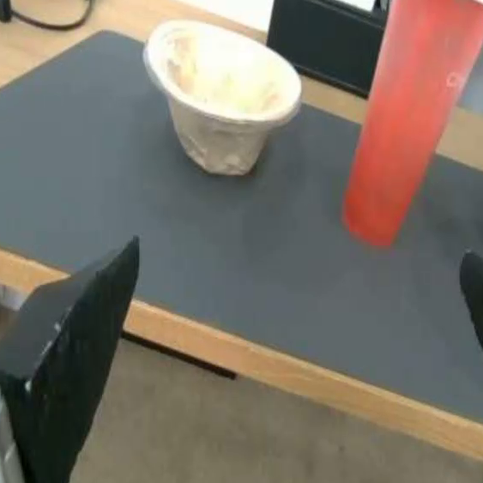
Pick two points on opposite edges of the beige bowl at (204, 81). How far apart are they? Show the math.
Actual size ≈ 14.4 cm
Endpoints: (149, 37), (268, 133)
Size in pixels = √((268 - 149)² + (133 - 37)²) = 153 px
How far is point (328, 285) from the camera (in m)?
0.332
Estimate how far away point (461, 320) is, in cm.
34.4
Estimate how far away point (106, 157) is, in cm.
37.3
